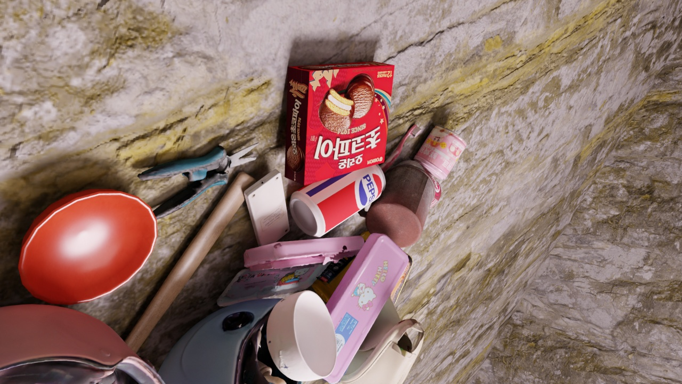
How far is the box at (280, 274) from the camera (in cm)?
71.0
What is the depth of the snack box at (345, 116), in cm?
61.7
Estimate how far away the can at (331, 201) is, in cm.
69.2
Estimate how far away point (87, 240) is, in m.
0.44
